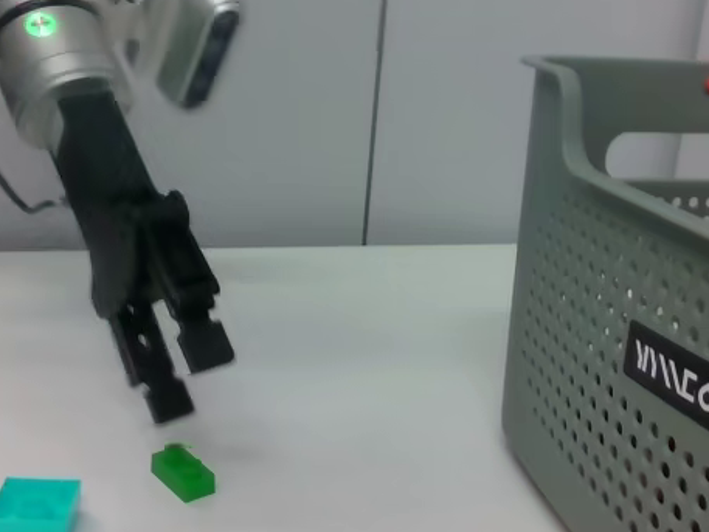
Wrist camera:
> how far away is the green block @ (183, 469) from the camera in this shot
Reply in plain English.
Its depth is about 43.3 cm.
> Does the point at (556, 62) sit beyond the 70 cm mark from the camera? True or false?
False.
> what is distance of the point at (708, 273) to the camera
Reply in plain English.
31.4 cm, roughly.
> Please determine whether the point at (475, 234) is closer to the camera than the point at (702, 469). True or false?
False.
